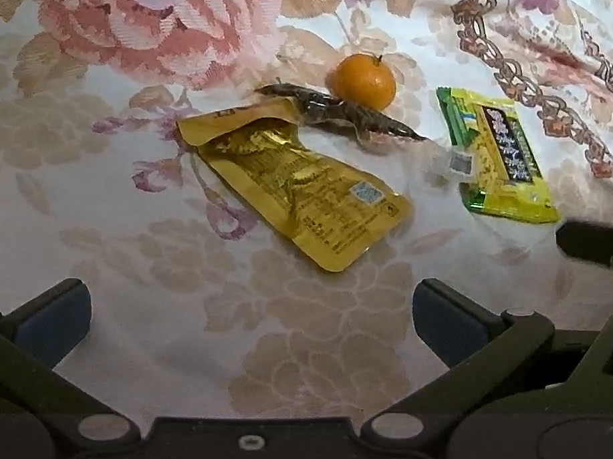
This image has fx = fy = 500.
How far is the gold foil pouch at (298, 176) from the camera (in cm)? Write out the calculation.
True size ≈ 9.2 cm
Opposite edges: (222, 111), (374, 242)
Apparent size = √((374 − 222)² + (242 − 111)²) = 201 px
Distance = focal length × true size ÷ apparent size = 500 × 9.2 ÷ 201 = 22.9 cm
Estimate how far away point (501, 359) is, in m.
0.073
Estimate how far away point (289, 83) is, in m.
0.286
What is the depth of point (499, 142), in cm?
26.7
